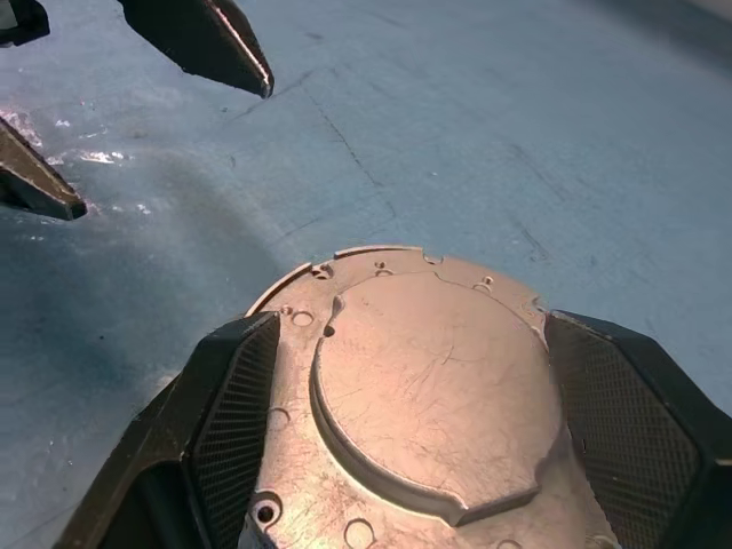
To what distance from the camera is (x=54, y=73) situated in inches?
8.70

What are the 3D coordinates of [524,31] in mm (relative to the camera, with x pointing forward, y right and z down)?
(337, 123, -186)

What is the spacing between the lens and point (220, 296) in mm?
159

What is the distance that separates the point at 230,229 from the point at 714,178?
265mm

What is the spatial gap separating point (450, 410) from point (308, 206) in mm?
125

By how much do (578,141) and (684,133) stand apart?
8.2 centimetres

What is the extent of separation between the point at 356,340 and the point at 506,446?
0.119ft

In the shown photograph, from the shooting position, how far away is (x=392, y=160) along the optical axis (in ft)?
0.73

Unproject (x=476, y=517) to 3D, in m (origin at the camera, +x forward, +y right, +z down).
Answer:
(0.077, 0.020, 0.042)

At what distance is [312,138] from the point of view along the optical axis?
0.22 m

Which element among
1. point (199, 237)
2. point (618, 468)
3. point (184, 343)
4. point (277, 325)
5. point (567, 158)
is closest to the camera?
point (618, 468)

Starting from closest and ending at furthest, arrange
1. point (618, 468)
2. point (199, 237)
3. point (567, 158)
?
point (618, 468)
point (199, 237)
point (567, 158)

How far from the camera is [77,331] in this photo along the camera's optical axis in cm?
14.2

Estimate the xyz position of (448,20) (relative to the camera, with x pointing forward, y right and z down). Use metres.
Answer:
(0.327, 0.064, -0.189)

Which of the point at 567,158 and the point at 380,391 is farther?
the point at 567,158

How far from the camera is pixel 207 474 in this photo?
6.3cm

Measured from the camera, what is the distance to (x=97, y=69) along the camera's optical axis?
0.752 ft

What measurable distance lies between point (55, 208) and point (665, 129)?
12.73 inches

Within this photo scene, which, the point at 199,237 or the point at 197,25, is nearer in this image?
the point at 197,25

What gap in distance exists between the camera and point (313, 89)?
0.25 meters

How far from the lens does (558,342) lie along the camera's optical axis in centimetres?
9.9

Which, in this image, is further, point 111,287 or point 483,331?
point 111,287
